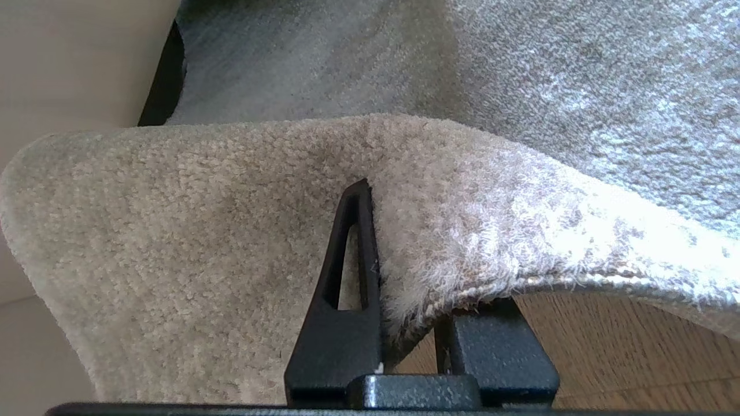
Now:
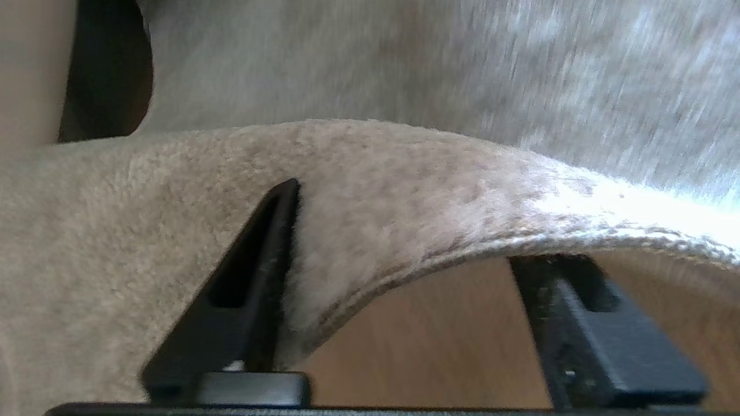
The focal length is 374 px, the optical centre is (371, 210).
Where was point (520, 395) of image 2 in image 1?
out of view
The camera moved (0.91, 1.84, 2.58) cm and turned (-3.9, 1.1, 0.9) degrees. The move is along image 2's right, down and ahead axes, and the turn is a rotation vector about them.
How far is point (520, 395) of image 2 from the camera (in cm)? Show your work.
Same point in image 1: out of view, so can't triangulate
Depth ≈ 24.6 cm
